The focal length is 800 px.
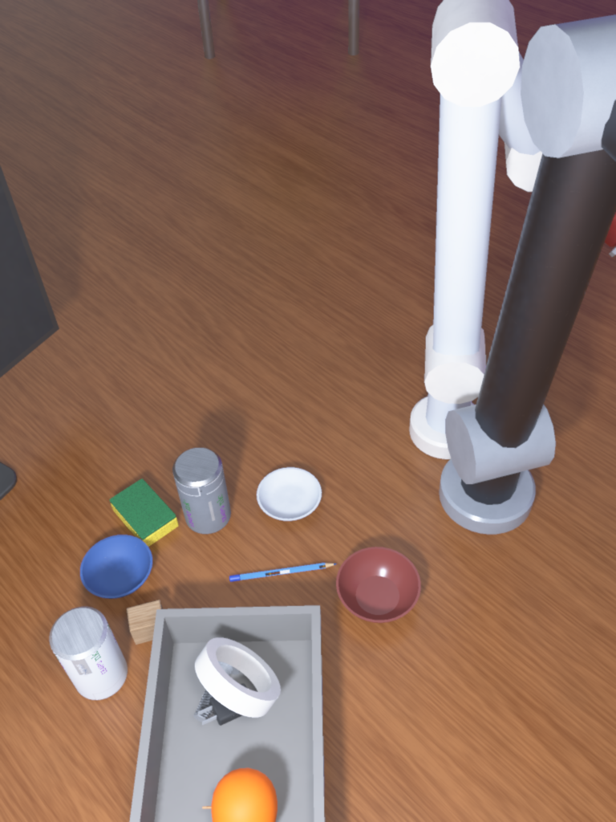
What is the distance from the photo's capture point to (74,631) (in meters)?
0.915

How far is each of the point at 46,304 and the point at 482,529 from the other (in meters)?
0.728

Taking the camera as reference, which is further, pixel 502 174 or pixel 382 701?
pixel 502 174

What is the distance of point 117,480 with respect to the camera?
1.207 meters

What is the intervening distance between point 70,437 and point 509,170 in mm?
763

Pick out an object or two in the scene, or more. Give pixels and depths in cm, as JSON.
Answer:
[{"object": "bowl", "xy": [378, 584], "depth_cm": 107.3}]

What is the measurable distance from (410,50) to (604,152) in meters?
1.617

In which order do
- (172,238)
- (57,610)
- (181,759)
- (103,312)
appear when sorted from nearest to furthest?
1. (181,759)
2. (57,610)
3. (103,312)
4. (172,238)

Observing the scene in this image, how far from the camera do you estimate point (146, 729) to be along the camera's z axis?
2.905 ft

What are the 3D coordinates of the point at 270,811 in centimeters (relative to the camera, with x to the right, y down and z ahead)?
(-3.9, 41.8, 83.9)

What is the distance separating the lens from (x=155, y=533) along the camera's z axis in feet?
3.671

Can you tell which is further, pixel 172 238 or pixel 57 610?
pixel 172 238

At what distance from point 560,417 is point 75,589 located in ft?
2.521

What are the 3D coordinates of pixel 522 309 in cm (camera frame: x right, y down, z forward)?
(22.2, -10.5, 83.0)

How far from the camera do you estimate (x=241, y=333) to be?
141.2 cm

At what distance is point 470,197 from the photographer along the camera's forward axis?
894mm

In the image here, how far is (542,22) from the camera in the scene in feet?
7.195

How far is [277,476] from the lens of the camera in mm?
1186
